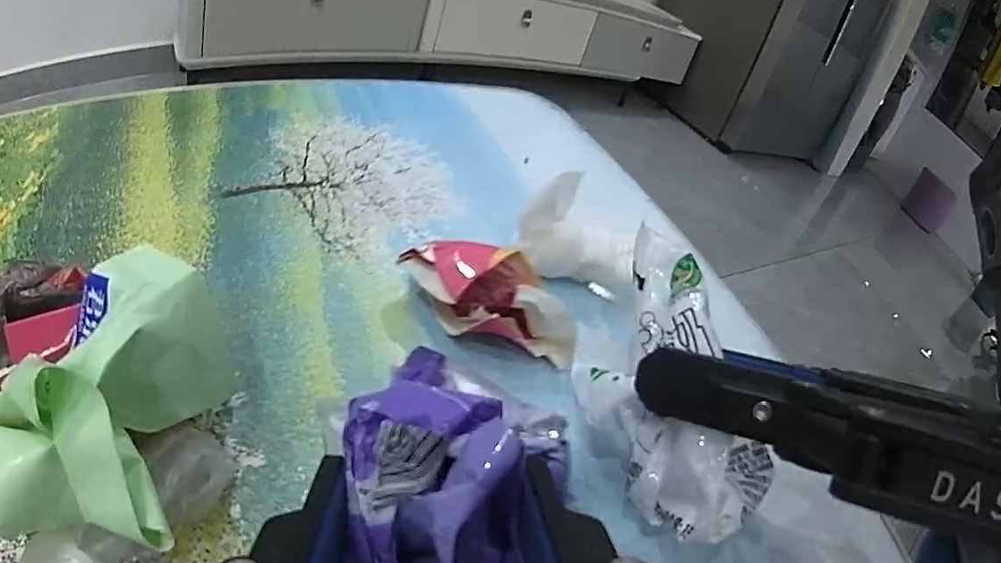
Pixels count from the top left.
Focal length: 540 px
Q1. Tell me how long the red crisp packet @ (x=484, y=289) is, end to end.
A1. 6.4 centimeters.

Q2. How much is the width of the red crisp packet @ (x=484, y=289)?
A2. 3.3 centimeters.

Q3. Give me the range from the camera to the red crisp packet @ (x=484, y=289).
A3. 19.1 centimeters.

